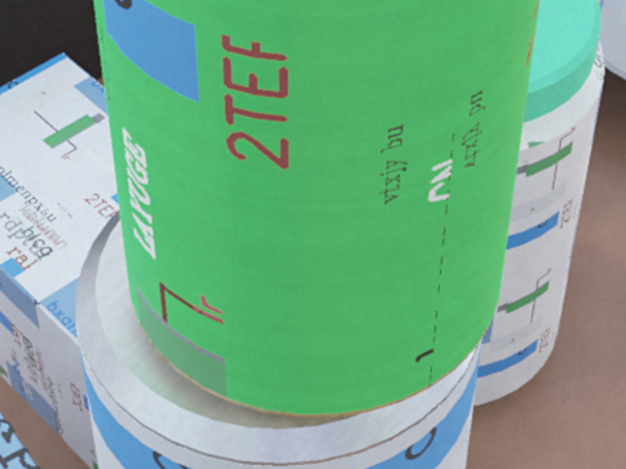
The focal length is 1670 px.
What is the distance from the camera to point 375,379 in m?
0.269

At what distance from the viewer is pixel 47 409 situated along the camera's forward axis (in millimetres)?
538

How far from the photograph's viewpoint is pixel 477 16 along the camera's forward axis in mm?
220

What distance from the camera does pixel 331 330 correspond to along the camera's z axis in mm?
257

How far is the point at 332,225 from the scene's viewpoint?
0.239 metres

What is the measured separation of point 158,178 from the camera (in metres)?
0.246

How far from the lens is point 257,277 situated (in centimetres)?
25.0

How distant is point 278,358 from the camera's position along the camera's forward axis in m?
0.263

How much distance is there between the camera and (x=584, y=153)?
0.486m
